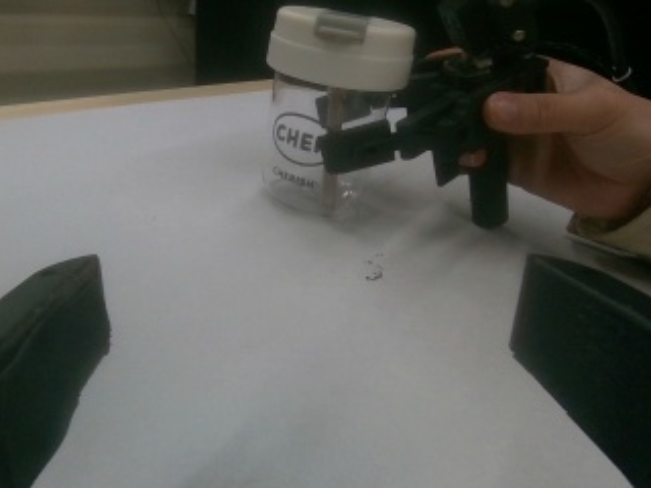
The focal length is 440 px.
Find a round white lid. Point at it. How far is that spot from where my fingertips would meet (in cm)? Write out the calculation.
Where the fingertips would meet: pixel (304, 269), depth ≈ 11.2 cm
Round white lid: pixel (338, 49), depth ≈ 21.9 cm
Forward = object depth - fingertip depth = 21.9 - 11.2 = 10.7 cm
Right of the fingertips ≈ 2.7 cm
Down from the fingertips ≈ -10.3 cm
Total distance = sqrt(forward^2 + right^2 + down^2) = sqrt(10.7^2 + 2.7^2 + (-10.3)^2) = 15.1 cm
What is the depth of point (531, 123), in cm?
21.9
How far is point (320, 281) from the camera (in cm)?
22.8
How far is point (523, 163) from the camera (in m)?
0.28
